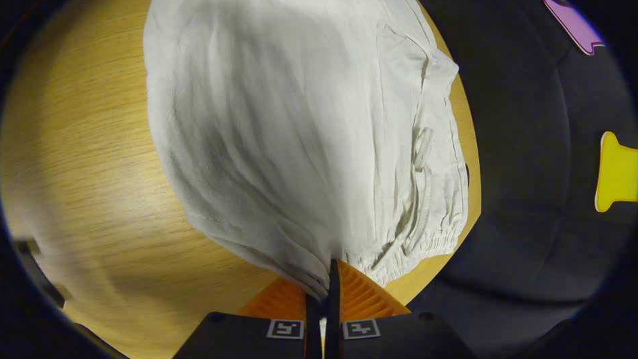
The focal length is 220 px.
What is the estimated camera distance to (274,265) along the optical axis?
0.113m

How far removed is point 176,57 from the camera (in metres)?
0.079

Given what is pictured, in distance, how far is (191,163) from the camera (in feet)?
0.303

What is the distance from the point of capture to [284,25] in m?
0.115

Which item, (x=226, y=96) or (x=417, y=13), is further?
(x=417, y=13)

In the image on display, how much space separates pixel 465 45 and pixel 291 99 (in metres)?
0.481

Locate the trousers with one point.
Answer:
(290, 120)

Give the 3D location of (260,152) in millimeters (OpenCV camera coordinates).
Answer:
(-31, -16, 112)

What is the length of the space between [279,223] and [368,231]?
6.9 cm

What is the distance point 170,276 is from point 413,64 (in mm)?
309

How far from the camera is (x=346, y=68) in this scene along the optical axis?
14.5 centimetres

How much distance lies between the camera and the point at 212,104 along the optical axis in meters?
0.096

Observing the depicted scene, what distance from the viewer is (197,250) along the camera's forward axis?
0.096 m

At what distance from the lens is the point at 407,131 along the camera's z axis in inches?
7.29

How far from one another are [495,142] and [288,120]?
452 mm

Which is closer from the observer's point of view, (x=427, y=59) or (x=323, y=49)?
(x=323, y=49)

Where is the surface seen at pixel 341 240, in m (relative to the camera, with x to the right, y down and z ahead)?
(0.015, 0.046, 0.139)

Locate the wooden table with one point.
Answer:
(80, 154)

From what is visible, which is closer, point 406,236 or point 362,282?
point 362,282
